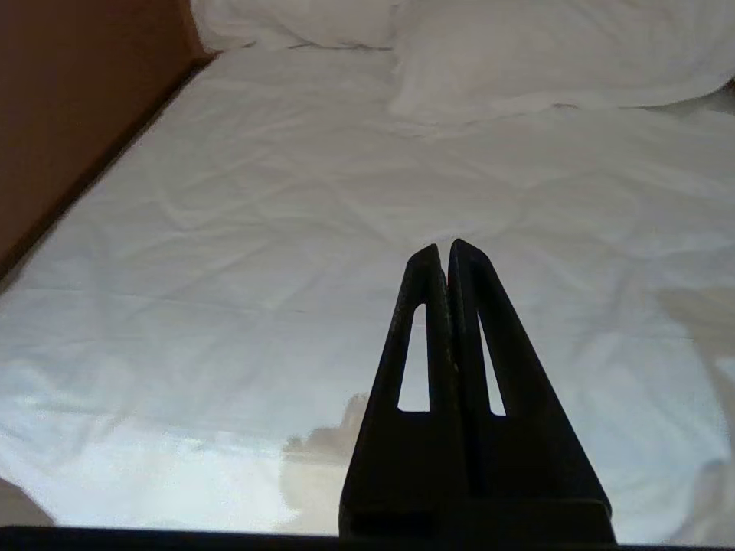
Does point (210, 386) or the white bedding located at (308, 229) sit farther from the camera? the white bedding located at (308, 229)
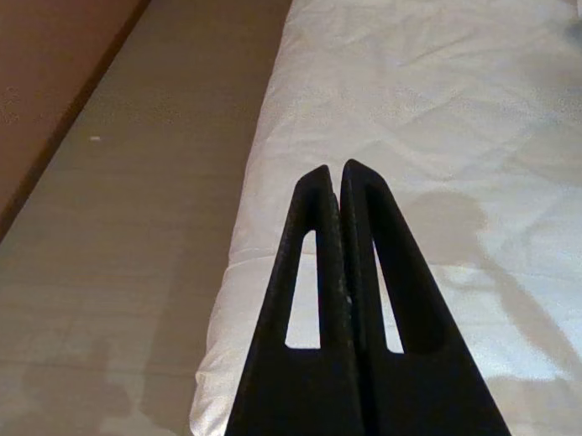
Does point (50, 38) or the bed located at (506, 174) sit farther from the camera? point (50, 38)
